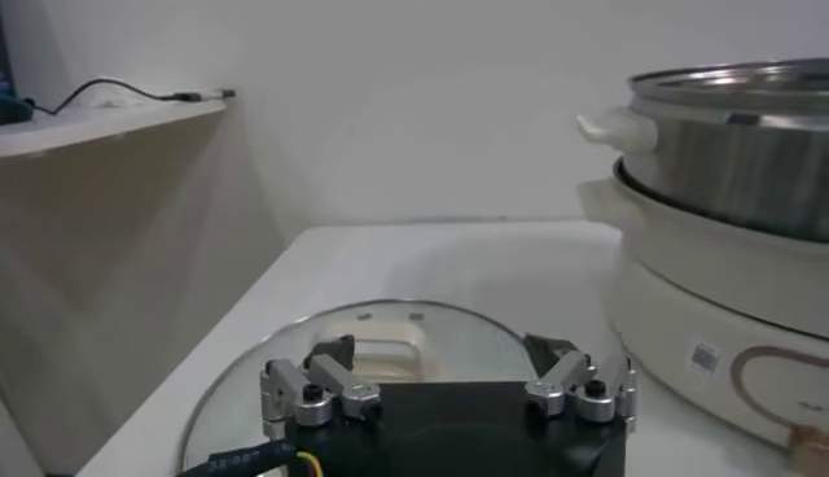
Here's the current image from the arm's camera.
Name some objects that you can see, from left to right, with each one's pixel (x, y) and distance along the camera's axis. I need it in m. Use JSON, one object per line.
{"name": "white shelf", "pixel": [39, 135], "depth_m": 0.385}
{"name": "glass pot lid", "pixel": [397, 340], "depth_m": 0.301}
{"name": "white electric cooker", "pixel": [548, 279], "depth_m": 0.498}
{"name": "white electric cooker", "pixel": [733, 319], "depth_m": 0.259}
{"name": "glass pot lid", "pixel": [744, 104], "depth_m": 0.222}
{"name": "stainless steel steamer pot", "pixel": [746, 145], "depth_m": 0.225}

